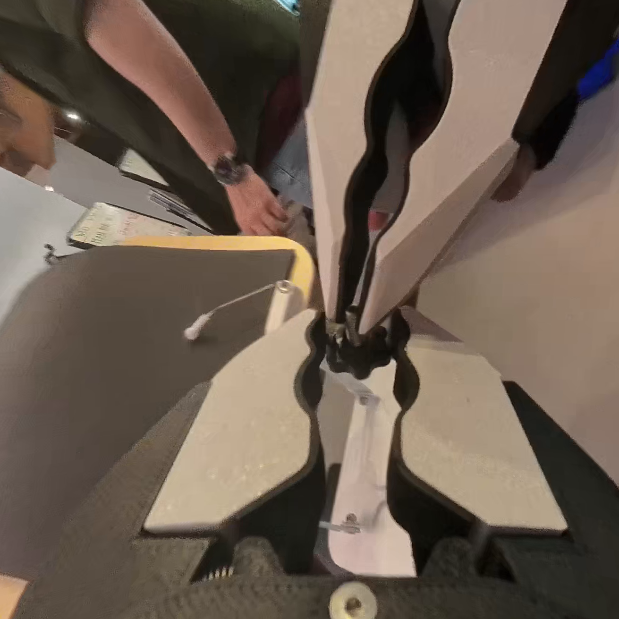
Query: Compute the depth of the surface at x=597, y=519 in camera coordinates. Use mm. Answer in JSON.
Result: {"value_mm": 54}
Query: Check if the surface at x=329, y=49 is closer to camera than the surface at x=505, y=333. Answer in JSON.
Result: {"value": true}
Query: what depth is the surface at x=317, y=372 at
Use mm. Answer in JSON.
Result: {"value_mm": 101}
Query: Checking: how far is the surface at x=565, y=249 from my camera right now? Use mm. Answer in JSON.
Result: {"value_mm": 306}
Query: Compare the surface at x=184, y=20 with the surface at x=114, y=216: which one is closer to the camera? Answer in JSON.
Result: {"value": "surface at x=184, y=20"}
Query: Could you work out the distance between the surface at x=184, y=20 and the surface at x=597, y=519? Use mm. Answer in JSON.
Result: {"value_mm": 847}
